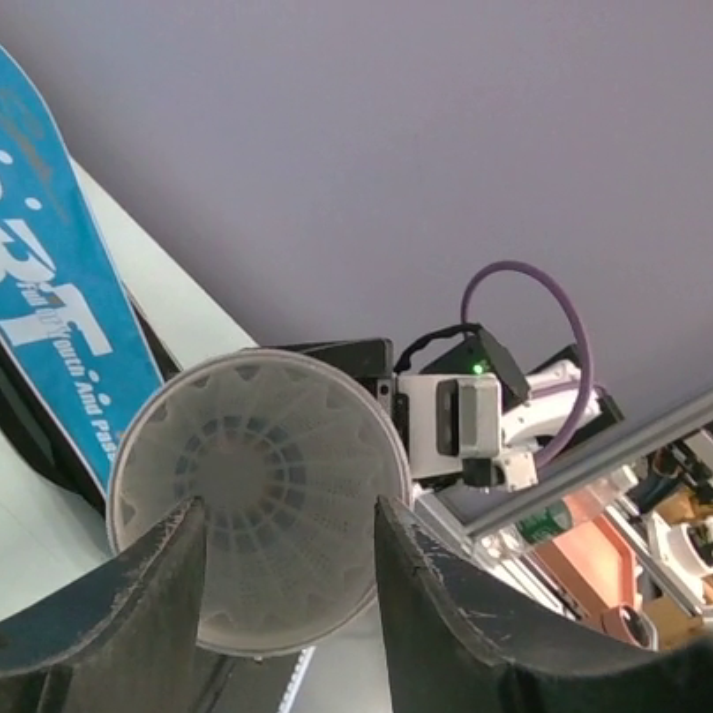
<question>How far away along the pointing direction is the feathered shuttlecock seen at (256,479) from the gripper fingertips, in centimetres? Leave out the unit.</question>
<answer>1.0</answer>
